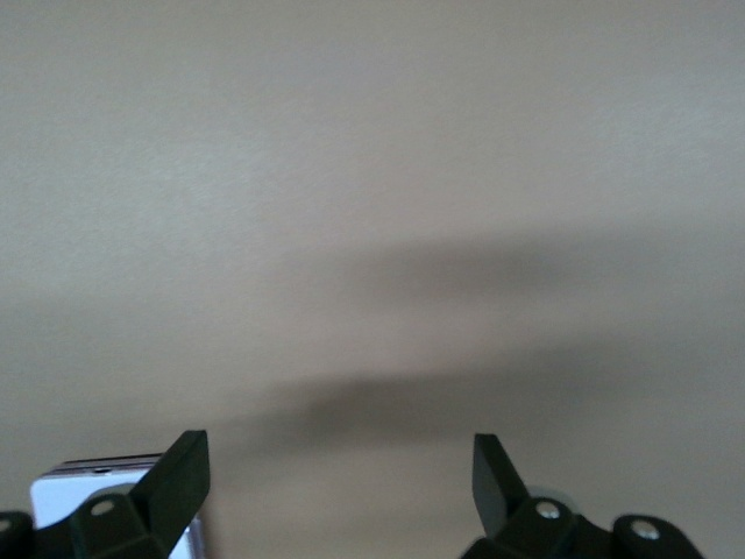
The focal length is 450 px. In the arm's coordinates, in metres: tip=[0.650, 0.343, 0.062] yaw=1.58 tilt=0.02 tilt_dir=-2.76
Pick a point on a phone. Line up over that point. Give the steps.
Phone: pixel (73, 482)
Going straight down, the gripper lands at: (353, 388)
Error right in the image ≈ -0.133 m
Error up in the image ≈ -0.039 m
Image right, in the arm's axes = (cos(yaw), sin(yaw)) = (cos(1.58), sin(1.58)) = (-0.009, 1.000)
Image up, in the arm's axes = (-sin(yaw), cos(yaw)) = (-1.000, -0.009)
Move = error right × image right + error up × image up = -0.133 × (-0.009, 1.000) + (-0.039) × (-1.000, -0.009) = (0.040, -0.133) m
Goal = tip + move = (0.650, 0.343) + (0.040, -0.133) = (0.690, 0.210) m
Distance to move = √(0.040² + (-0.133)²) = 0.139 m
Lined up before the move (within 0.02 m)? 0.139 ≥ 0.02, so no
